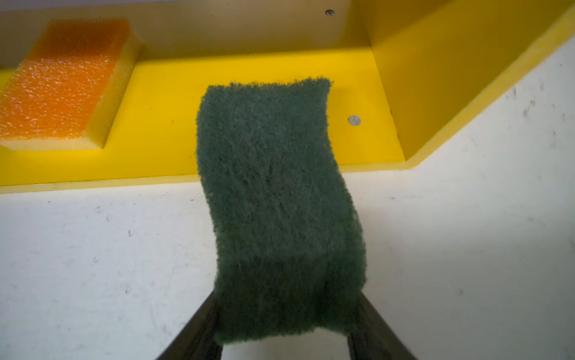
[request] What's the depth of the spot at [76, 96] in this frame? Report lengths in centimeters.
[reply] 14.6 centimeters.
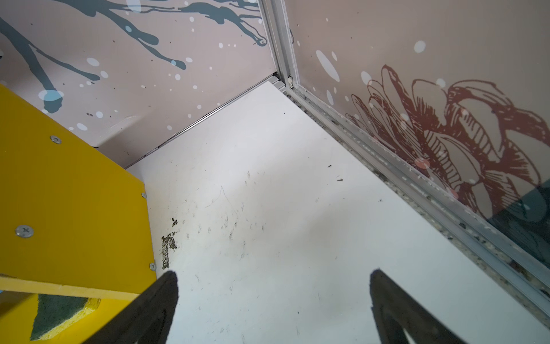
[request] What's the depth of the spot at [378, 95] in this frame? Report lengths in centimeters.
[reply] 26.0 centimeters.
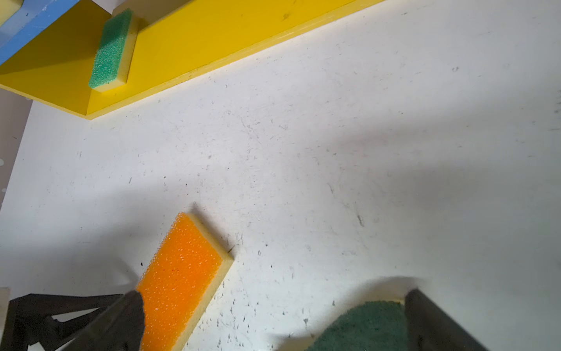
[request] What's the depth of the spot at [136, 18] in this frame? Report lengths in centimeters.
[reply] 39.3 centimeters.
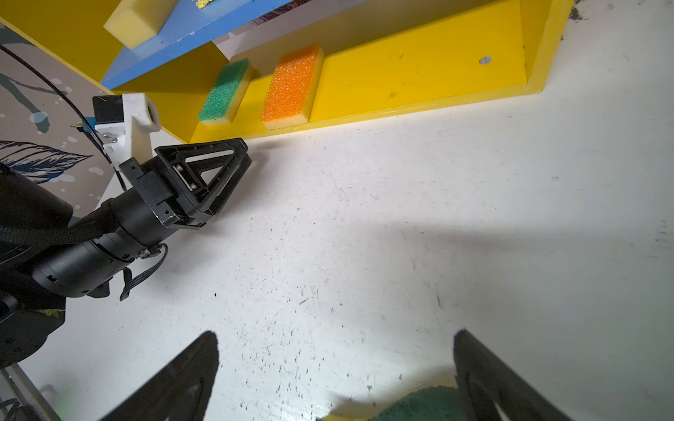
[request] What's the depth of the spot at [222, 58] in this frame? Report lengths in centimeters.
[reply] 46.8 centimeters.
